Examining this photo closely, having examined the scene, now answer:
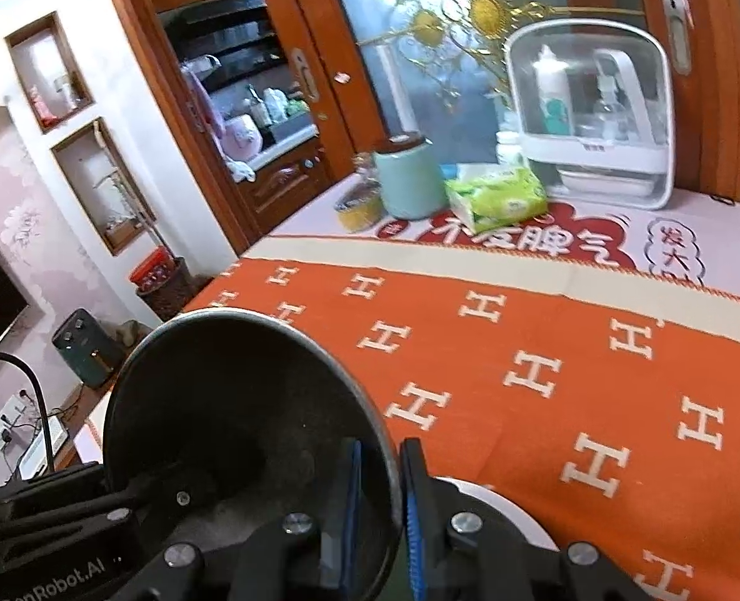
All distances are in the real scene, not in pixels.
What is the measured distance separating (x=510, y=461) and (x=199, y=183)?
1.46 meters

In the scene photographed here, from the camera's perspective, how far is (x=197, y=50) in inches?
64.71

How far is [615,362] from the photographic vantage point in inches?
12.01

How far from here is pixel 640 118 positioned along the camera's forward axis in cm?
40.2

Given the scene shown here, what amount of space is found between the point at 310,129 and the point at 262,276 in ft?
4.60

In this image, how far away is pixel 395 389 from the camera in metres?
0.37

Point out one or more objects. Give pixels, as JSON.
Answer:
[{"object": "plate", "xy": [509, 513]}]

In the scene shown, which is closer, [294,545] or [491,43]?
[294,545]

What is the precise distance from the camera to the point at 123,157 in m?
1.40

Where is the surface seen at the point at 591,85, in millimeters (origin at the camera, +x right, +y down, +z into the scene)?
(333, -345, 449)

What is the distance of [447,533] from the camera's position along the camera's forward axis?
71 millimetres

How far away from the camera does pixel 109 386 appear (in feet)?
4.30

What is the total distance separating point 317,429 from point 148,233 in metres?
1.79

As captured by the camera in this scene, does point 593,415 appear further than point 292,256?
No

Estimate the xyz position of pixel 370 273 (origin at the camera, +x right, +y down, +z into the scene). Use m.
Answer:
(0.000, -0.039, 0.550)

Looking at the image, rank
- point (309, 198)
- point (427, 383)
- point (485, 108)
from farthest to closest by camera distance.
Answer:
point (309, 198) > point (485, 108) > point (427, 383)

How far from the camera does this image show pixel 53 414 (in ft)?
4.07

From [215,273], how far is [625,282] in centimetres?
172.2
